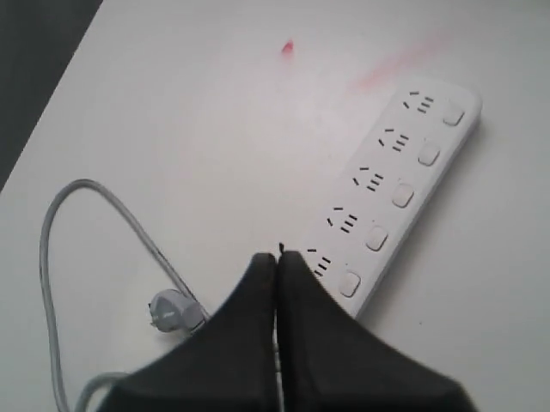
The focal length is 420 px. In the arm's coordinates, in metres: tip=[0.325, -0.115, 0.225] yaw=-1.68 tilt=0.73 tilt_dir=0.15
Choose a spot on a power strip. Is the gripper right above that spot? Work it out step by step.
Power strip: at (395, 180)
Spot straight below the gripper: (344, 325)
Offset right in the image ≈ 0.049 m
Offset up in the image ≈ 0.110 m
Image right, in the arm's axes = (cos(yaw), sin(yaw)) = (cos(-1.68), sin(-1.68)) = (-0.109, -0.994)
Image up, in the arm's axes = (-sin(yaw), cos(yaw)) = (0.994, -0.109)
Move = offset right · image right + offset up · image up = 0.049 · (-0.109, -0.994) + 0.110 · (0.994, -0.109) = (0.104, -0.061) m
Target = tip + move = (0.325, -0.115) + (0.104, -0.061) = (0.429, -0.176) m
Distance to move = √(0.104² + (-0.061)²) = 0.121 m
Lined up (within 0.02 m)? 0.121 ≥ 0.02, so no
